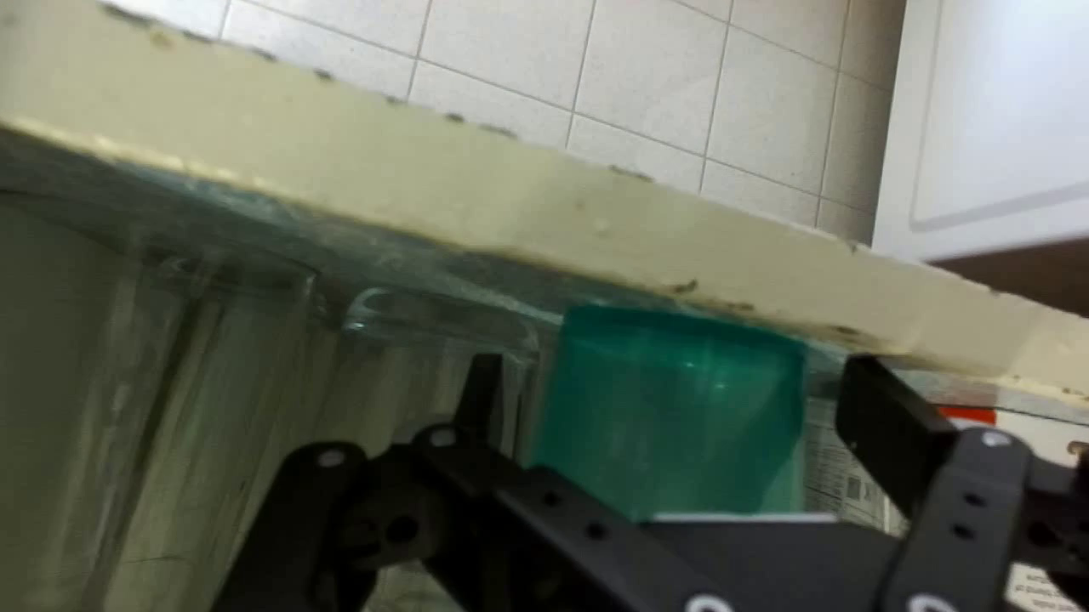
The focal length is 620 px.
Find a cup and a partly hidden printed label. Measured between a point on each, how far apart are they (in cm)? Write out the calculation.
Cup: at (677, 424), depth ≈ 13.6 cm
Partly hidden printed label: at (1037, 428), depth ≈ 21.5 cm
Offset across the image ≈ 14.1 cm
Depth offset = 21.5 − 13.6 = 7.9 cm
Total distance = √(offset across the image² + depth offset²) = √(14.1² + 7.9²) = 16.2 cm
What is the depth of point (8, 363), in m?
0.174
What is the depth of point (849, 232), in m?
0.520
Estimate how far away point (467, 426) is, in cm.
12.4
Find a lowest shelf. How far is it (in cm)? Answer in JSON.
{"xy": [477, 191], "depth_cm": 10.6}
